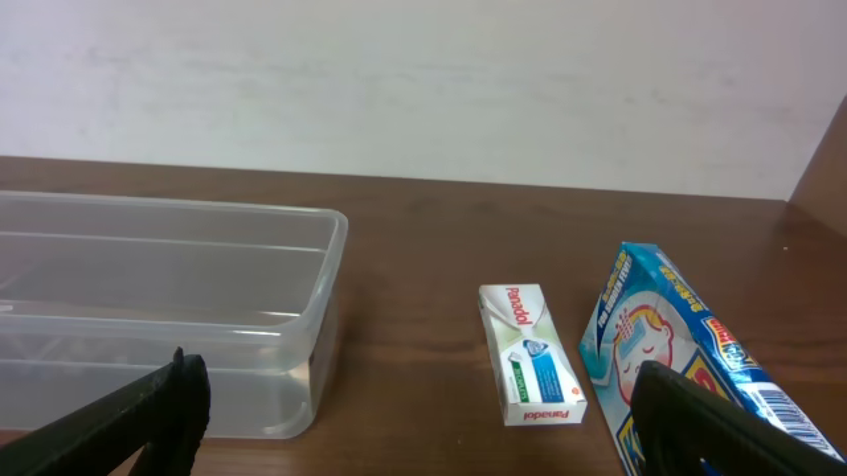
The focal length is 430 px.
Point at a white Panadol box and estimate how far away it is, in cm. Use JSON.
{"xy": [543, 397], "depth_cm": 27.1}
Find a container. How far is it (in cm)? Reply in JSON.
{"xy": [139, 277], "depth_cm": 33.9}
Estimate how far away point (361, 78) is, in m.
0.548
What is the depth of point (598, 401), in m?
0.301
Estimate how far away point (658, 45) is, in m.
0.524
